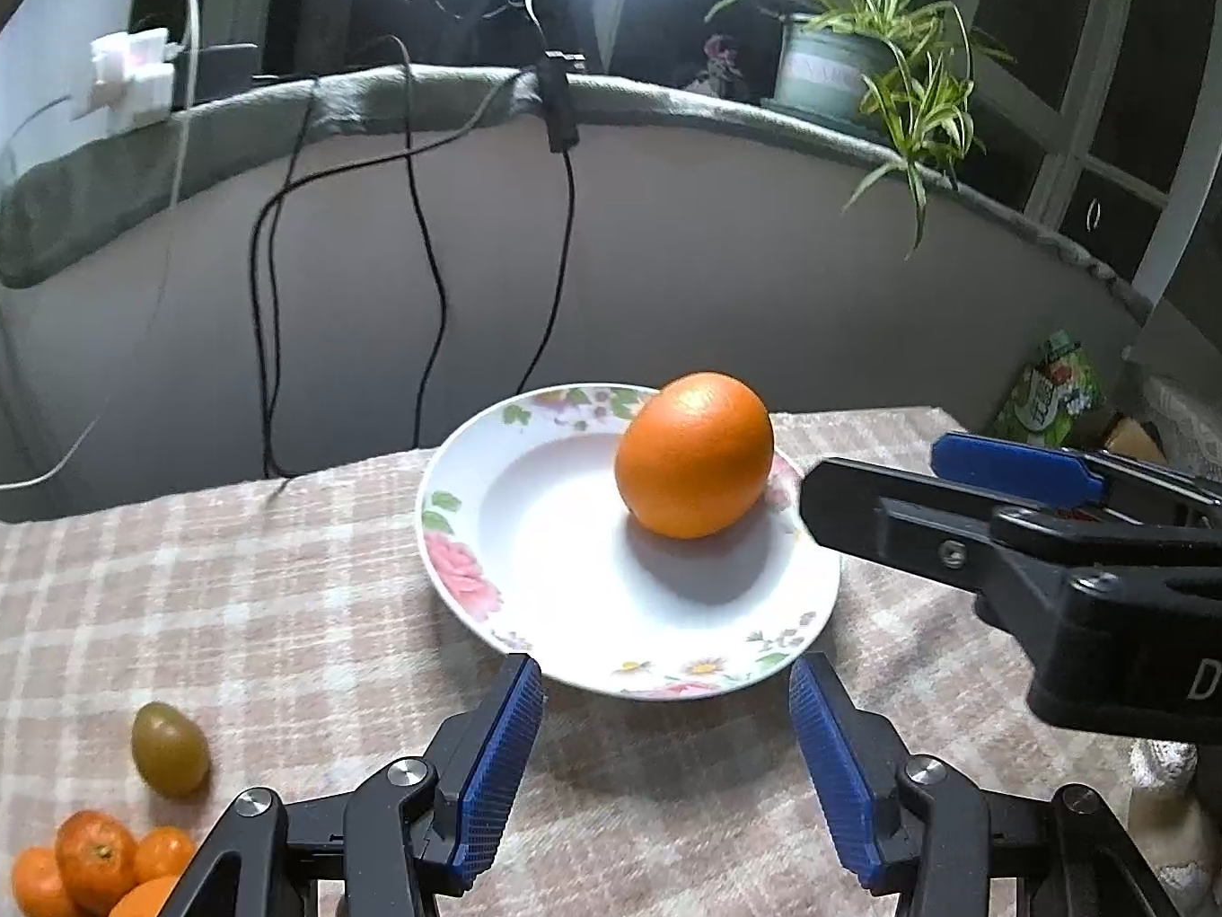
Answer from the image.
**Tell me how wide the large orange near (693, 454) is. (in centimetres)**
7.6 centimetres

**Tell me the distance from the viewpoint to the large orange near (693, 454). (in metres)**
0.216 metres

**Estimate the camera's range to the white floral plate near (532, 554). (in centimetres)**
22.9 centimetres

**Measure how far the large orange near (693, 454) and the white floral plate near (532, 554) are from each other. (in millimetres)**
80 millimetres

